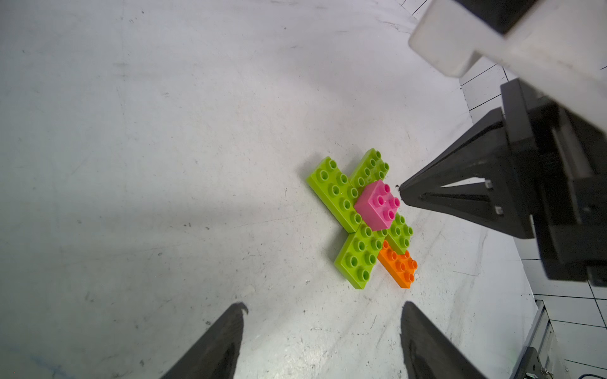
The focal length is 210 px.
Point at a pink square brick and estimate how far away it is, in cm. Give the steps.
Position in the image: (376, 206)
Opposite edges: (365, 188), (391, 223)
Size in pixels = √((391 - 365)² + (223 - 188)²) = 44 px
Physical size ≈ 3.8 cm
Distance from the camera = focal length · physical size / size in pixels = 210 · 3.8 / 44 = 18.1 cm
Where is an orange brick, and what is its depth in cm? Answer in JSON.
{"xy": [401, 266], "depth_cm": 22.4}
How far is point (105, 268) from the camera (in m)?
0.11
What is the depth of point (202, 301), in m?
0.13
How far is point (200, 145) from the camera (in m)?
0.15
